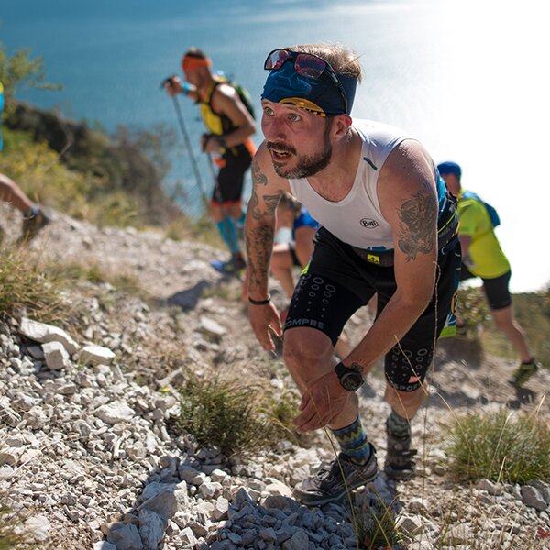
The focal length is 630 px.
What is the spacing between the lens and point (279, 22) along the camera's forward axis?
832cm

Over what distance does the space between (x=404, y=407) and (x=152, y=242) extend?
5.22 metres

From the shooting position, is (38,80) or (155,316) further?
(38,80)

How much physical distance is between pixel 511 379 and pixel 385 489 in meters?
3.32

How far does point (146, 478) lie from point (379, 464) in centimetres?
163

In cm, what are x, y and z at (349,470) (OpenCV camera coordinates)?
(40, 104, 333)

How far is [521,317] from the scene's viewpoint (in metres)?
9.41

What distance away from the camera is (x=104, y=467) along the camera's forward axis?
120 inches

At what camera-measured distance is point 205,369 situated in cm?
427

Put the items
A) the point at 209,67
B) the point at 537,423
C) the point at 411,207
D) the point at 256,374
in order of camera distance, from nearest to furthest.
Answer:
the point at 411,207 < the point at 537,423 < the point at 256,374 < the point at 209,67

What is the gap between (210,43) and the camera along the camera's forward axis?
12758mm

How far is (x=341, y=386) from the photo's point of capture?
8.80 feet

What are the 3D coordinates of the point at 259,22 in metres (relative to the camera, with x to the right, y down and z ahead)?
(-0.22, -3.70, 9.21)

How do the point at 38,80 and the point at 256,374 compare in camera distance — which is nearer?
the point at 256,374

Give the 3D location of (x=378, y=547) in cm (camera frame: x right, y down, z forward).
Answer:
(48, 126, 290)

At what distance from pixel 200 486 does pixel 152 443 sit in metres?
0.37

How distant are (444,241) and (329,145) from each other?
32.5 inches

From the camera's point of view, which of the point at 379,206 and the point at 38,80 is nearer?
the point at 379,206

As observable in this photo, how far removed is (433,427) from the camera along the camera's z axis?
185 inches

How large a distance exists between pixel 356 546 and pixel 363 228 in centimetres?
149

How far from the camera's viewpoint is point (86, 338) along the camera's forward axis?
4152 millimetres

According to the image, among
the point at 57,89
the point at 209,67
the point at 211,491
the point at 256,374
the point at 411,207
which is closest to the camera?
the point at 411,207

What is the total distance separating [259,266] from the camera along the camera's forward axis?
355 centimetres
